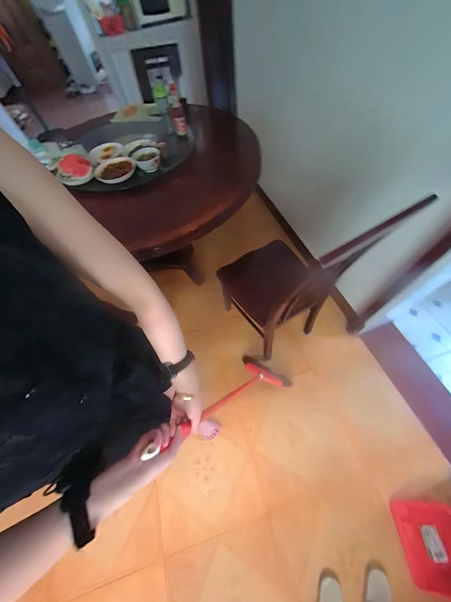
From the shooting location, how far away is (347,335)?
131.4 cm

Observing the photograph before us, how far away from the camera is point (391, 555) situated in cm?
85.1

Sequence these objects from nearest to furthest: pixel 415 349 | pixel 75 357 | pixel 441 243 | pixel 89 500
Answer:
pixel 75 357
pixel 89 500
pixel 441 243
pixel 415 349

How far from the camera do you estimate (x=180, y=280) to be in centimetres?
152.3

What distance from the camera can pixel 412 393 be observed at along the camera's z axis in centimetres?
126.3

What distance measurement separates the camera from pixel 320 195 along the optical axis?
50.28 inches

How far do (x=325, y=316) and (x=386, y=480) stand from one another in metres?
0.855

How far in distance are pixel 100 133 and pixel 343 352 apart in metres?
1.855

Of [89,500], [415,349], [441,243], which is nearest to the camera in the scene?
[89,500]

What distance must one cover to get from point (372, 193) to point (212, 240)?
99.3 centimetres

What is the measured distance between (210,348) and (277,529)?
2.904 ft

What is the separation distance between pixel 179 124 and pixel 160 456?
1353mm

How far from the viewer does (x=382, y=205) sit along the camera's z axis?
45.38 inches

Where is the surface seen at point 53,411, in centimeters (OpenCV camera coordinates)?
(-18.3, 11.8, 22.5)

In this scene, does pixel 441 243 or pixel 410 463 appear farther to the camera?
pixel 410 463

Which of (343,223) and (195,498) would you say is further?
(343,223)

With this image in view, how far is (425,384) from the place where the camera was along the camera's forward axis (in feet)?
3.989

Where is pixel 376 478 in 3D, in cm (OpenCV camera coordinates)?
(71.5, 83.9, 99.8)

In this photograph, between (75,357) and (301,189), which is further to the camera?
(301,189)

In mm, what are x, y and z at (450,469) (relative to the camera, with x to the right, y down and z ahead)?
(1021, 763, 956)

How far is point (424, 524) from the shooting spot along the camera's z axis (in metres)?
0.866

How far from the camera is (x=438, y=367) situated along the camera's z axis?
46.63 inches

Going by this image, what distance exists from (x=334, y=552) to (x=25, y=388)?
4.402ft
